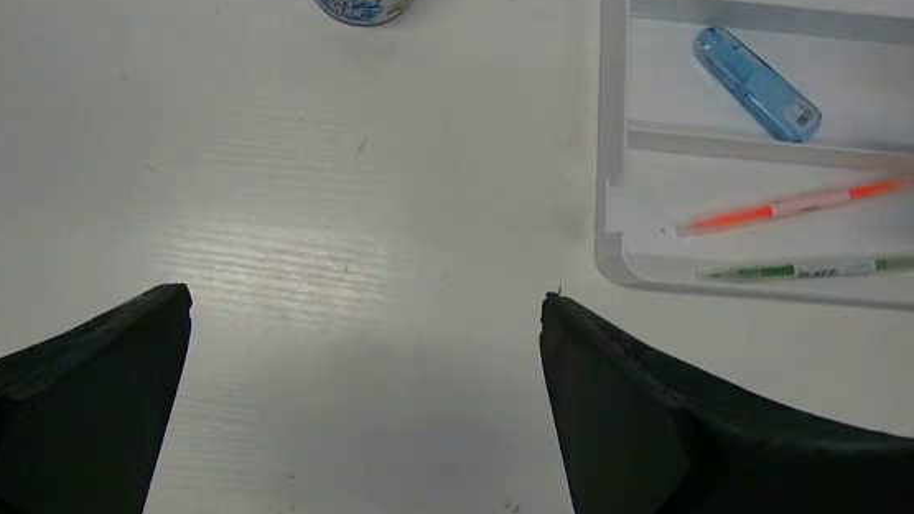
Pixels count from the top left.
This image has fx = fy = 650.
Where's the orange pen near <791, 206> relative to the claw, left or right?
right
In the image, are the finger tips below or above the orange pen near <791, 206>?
below
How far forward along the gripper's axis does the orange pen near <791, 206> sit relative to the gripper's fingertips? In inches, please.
approximately 6.4 inches
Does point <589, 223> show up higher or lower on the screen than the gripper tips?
higher
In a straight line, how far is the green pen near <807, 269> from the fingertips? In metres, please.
approximately 0.327 metres
